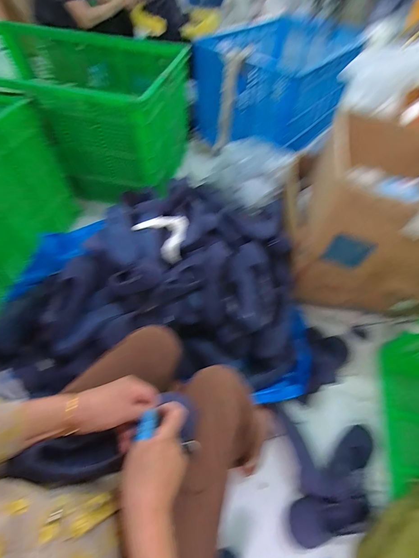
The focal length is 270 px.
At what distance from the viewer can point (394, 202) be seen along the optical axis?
0.636 metres

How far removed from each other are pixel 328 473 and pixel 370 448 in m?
0.186

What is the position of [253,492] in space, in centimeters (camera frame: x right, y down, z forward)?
(12.5, 60.8, 76.6)

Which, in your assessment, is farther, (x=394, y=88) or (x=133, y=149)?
(x=394, y=88)

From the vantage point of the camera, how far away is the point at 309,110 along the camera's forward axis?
1.552 metres

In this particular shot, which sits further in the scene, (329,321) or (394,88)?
(394,88)

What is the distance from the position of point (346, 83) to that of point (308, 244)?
1.563 meters

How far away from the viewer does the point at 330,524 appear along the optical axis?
70.6cm

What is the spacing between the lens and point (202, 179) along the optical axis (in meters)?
1.560

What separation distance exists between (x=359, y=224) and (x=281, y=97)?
120.4 centimetres

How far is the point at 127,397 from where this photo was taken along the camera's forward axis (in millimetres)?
395

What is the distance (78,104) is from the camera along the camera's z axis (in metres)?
1.033

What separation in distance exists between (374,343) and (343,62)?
58.47 inches

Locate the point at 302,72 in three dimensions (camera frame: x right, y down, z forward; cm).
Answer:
(48.8, -108.0, 135.3)

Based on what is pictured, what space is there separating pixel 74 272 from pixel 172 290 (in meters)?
0.339

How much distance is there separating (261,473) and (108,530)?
60.2 centimetres

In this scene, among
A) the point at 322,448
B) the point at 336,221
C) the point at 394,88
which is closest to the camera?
the point at 336,221

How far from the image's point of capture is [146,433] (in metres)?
0.373

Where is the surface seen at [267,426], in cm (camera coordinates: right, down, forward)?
(18.5, 46.6, 84.2)

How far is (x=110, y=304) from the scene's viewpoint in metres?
0.855

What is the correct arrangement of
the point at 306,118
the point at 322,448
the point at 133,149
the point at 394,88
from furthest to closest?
the point at 306,118, the point at 394,88, the point at 133,149, the point at 322,448

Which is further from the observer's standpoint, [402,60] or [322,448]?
[402,60]

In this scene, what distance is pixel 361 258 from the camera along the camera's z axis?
77.3cm
